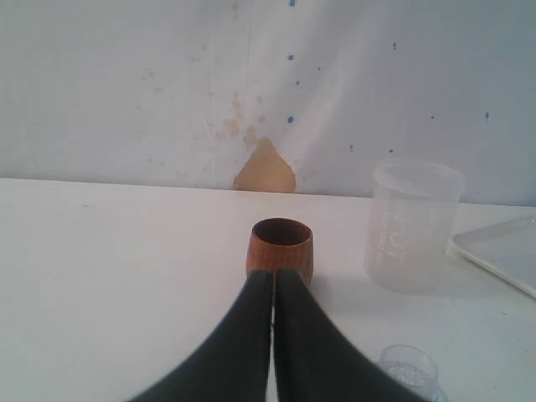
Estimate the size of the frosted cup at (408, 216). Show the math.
Real span ≈ 16.4 cm
Opposite edges: (389, 288), (423, 161)
Span in the image = √((423 - 389)² + (288 - 161)²) = 131 px
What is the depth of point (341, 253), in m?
0.569
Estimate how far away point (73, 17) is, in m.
0.650
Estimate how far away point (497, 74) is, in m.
0.687
